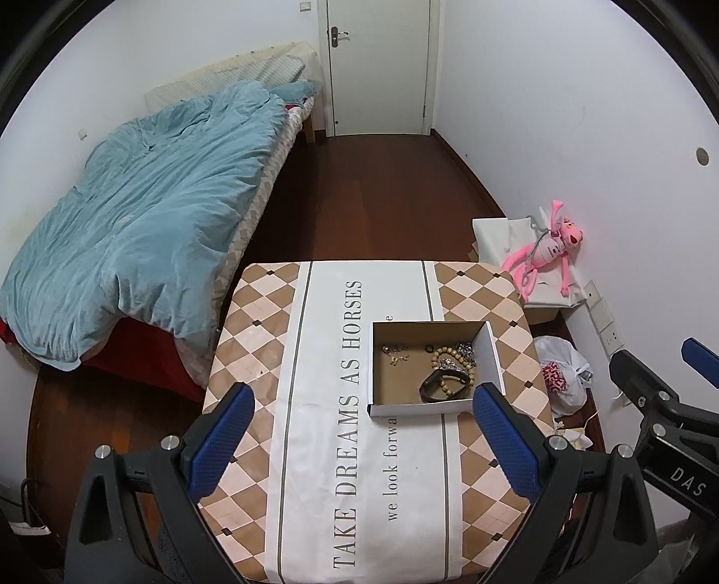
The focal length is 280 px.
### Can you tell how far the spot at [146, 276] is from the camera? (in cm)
36.6cm

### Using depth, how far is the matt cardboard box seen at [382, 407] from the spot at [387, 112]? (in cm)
240.1cm

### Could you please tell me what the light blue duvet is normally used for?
It is normally used to keep a person warm while they sleep.

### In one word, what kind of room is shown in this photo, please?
Bedroom

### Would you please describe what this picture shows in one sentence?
Black gripper arms with blue pads reach over a table with a patterned cover and an open box of beaded jewellery, with a bed, a pink plush toy and a closed white door beyond.

